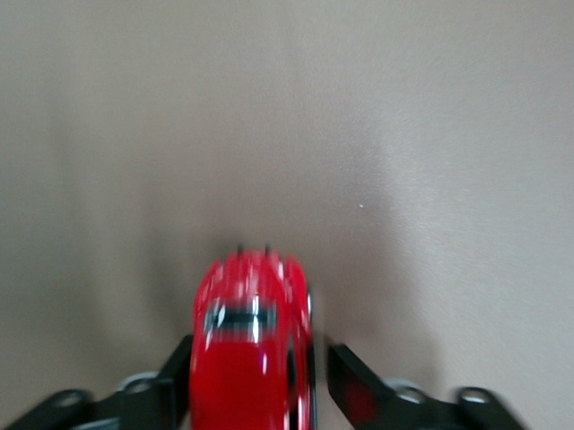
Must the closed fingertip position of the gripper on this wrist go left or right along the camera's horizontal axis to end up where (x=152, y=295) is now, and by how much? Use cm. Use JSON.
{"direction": "left", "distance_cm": 4.8}

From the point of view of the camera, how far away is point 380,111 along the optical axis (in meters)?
0.132

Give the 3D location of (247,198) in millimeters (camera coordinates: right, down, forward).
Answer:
(-17, -8, 140)

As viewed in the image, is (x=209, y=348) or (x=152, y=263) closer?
(x=209, y=348)

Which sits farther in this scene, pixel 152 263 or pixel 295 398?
pixel 152 263

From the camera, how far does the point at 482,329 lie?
0.420 ft

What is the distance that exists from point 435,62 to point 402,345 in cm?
10.8

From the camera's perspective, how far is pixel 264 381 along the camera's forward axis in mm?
108

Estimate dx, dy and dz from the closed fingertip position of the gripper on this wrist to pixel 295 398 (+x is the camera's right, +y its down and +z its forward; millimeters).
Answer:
(12, -2, -49)

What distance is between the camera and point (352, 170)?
134mm

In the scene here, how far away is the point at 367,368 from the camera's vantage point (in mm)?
123

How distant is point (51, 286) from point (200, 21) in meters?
0.132

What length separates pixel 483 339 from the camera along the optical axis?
5.04 inches

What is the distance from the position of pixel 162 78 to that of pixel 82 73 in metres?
0.037

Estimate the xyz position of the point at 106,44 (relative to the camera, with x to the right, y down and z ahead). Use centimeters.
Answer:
(-7.8, -7.4, 14.6)

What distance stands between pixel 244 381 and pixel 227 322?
0.018 metres

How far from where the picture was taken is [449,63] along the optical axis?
0.421 feet

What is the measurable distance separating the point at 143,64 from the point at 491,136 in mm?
140

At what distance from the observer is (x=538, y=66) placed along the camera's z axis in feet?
0.407

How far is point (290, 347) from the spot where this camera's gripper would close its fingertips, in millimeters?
52

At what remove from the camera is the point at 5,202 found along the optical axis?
15.5 centimetres

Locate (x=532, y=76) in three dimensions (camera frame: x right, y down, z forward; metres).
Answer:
(0.088, -0.051, 0.124)

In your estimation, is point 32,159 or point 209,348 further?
point 32,159

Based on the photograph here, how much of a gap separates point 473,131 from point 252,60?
0.089 meters
